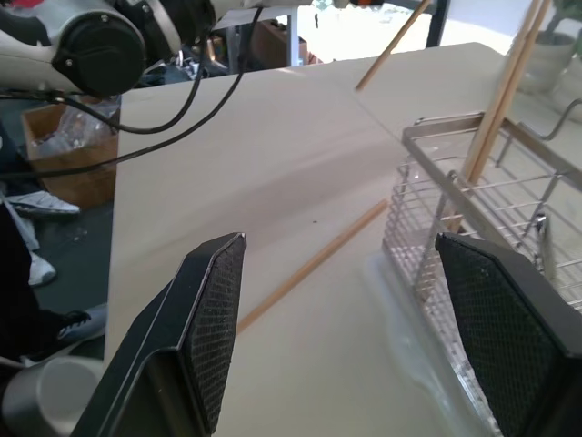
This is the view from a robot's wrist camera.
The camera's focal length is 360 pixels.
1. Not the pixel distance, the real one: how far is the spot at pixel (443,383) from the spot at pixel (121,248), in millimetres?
326 millimetres
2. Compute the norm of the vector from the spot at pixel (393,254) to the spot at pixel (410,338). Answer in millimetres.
84 millimetres
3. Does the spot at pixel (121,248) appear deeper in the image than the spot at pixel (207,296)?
yep
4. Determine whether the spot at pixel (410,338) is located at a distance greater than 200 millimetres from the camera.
yep
